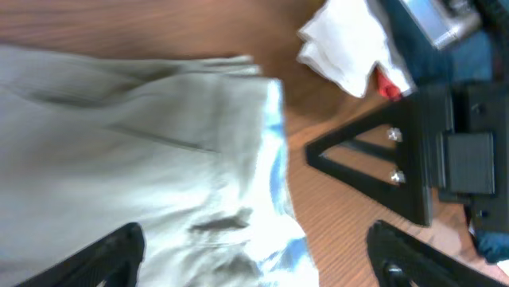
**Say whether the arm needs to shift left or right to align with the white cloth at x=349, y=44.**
right

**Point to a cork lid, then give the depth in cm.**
This photo doesn't show any cork lid.

